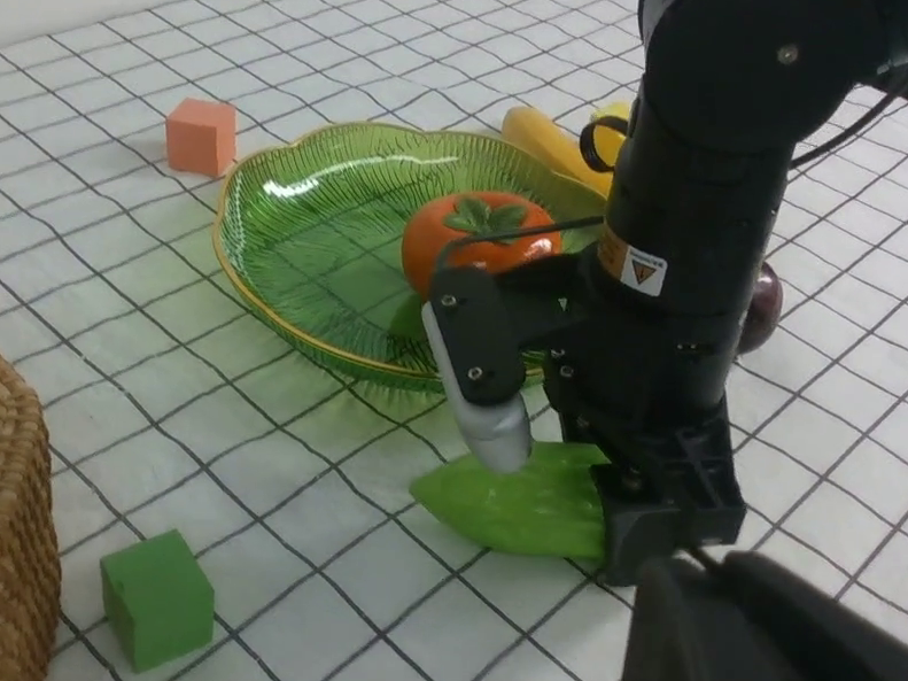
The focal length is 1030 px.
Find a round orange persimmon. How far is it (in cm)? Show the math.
Pixel: (464, 215)
Endpoints: (402, 259), (543, 209)
Size in pixels = √((543 - 402)² + (259 - 209)²) = 150 px
Actual size ≈ 8.5 cm
Depth = focal length · actual size / size in pixels = 1030 · 8.5 / 150 = 58.4 cm
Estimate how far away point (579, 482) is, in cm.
45.5
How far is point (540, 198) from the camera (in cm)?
67.4
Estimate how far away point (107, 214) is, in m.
0.680
